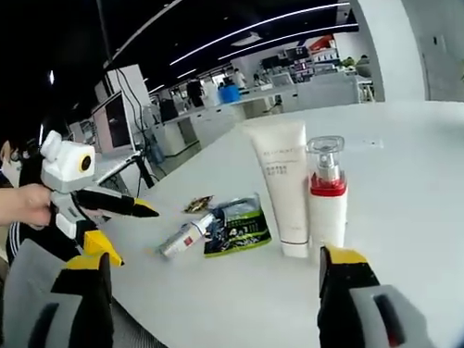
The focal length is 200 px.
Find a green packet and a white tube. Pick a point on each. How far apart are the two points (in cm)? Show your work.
Green packet: at (239, 229), depth ≈ 33.2 cm
White tube: at (278, 142), depth ≈ 18.6 cm
Difference in the image plane ≈ 13.7 cm
Depth difference = 33.2 − 18.6 = 14.6 cm
Distance = √(difference in the image plane² + depth difference²) = √(13.7² + 14.6²) = 20.0 cm
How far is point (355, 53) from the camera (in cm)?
345.7
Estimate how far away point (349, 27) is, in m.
3.305
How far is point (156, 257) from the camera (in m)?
0.329
